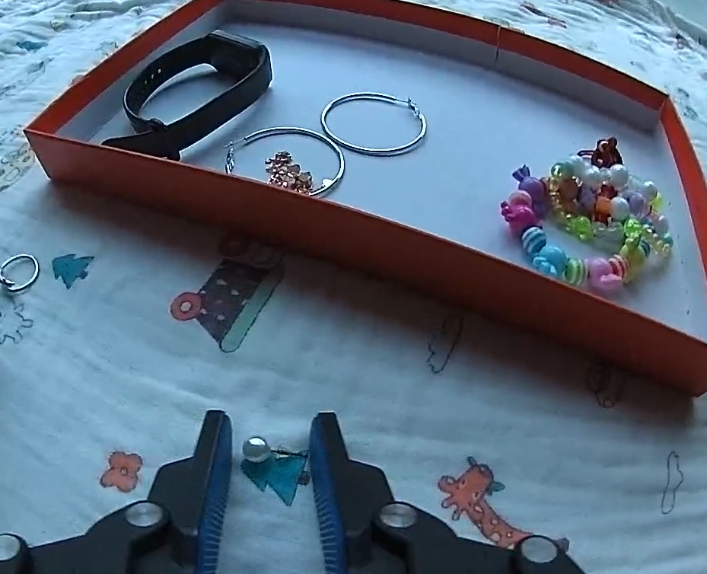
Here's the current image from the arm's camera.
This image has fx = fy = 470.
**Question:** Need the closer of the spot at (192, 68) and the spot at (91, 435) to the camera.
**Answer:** spot at (91, 435)

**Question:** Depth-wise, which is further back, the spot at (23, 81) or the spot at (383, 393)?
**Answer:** spot at (23, 81)

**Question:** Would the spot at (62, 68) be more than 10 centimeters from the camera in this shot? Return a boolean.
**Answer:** true

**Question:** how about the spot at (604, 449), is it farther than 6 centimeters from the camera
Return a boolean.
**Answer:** true

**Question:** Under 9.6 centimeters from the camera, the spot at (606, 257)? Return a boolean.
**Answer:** false

